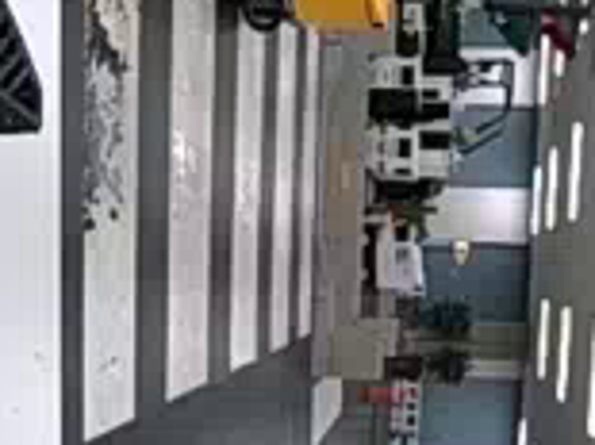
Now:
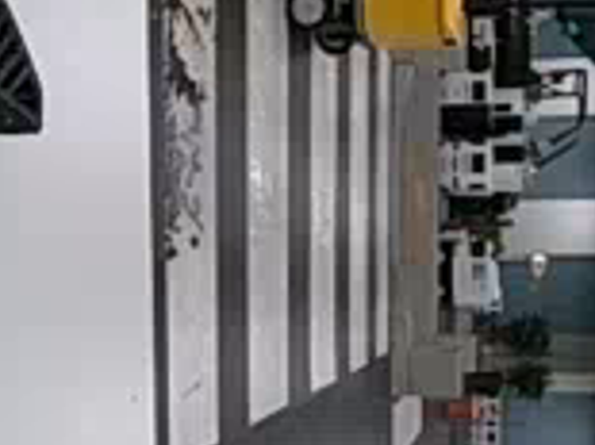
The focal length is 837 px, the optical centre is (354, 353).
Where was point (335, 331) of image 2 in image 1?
[257, 311]
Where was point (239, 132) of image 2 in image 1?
[163, 105]
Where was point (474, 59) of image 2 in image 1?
[402, 44]
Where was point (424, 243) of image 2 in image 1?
[348, 225]
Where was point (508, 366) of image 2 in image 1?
[429, 350]
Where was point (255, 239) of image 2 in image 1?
[176, 214]
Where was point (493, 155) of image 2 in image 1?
[419, 140]
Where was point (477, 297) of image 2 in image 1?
[400, 281]
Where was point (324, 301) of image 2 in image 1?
[246, 279]
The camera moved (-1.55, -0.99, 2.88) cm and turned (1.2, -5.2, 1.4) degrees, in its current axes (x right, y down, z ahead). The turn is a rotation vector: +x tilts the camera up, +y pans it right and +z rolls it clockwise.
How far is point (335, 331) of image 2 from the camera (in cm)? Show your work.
In image 1: (257, 311)
Lens distortion: small
With the camera's turn undone = (257, 311) rotated by (-1.2, 5.2, -1.4) degrees = (333, 330)
Shift in x = 333 - 335 = -2 px, too small to triangulate
Estimated depth ≈ 458.1 cm
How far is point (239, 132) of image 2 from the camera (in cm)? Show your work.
In image 1: (163, 105)
Lens distortion: small
With the camera's turn undone = (163, 105) rotated by (-1.2, 5.2, -1.4) degrees = (237, 132)
Shift in x = 237 - 239 = -2 px, too small to triangulate
Estimated depth ≈ 300.2 cm
